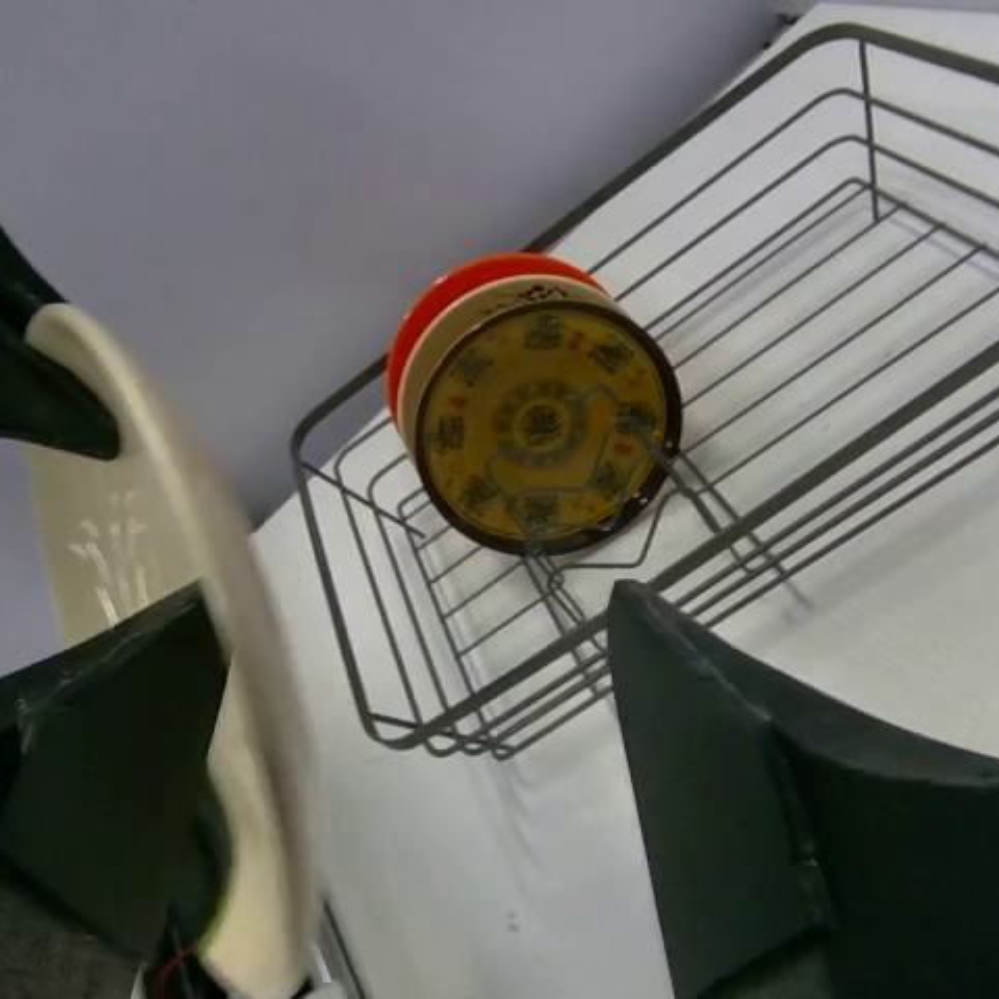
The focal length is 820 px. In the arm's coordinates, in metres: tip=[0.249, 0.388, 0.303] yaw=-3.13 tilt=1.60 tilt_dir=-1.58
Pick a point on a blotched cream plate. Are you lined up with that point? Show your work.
Blotched cream plate: at (136, 525)
Where the gripper would land if it went straight down: (800, 936)
Offset right in the picture ~ -0.072 m
Offset up in the picture ~ 0.037 m
Picture right, in the arm's axes = (cos(yaw), sin(yaw)) = (cos(-3.13), sin(-3.13)) = (-1.000, -0.012)
Picture up, in the arm's axes = (-sin(yaw), cos(yaw)) = (0.012, -1.000)
Move = offset right * picture right + offset up * picture up = -0.072 * (-1.000, -0.012) + 0.037 * (0.012, -1.000) = (0.072, -0.036) m
Goal = tip + move = (0.249, 0.388) + (0.072, -0.036) = (0.321, 0.352) m
Length of the move = sqrt(0.072**2 + (-0.036)**2) = 0.080 m
Lined up (within 0.02 m)? 0.080 >= 0.02, so no
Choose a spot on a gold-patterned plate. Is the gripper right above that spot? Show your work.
Gold-patterned plate: at (548, 406)
Where the gripper would land if it went straight down: (800, 936)
Offset right in the picture ~ -0.047 m
Offset up in the picture ~ 0.258 m
Picture right, in the arm's axes = (cos(yaw), sin(yaw)) = (cos(-3.13), sin(-3.13)) = (-1.000, -0.012)
Picture up, in the arm's axes = (-sin(yaw), cos(yaw)) = (0.012, -1.000)
Move = offset right * picture right + offset up * picture up = -0.047 * (-1.000, -0.012) + 0.258 * (0.012, -1.000) = (0.050, -0.257) m
Goal = tip + move = (0.249, 0.388) + (0.050, -0.257) = (0.299, 0.131) m
Length of the move = sqrt(0.050**2 + (-0.257)**2) = 0.262 m
Lined up (within 0.02 m)? 0.262 >= 0.02, so no
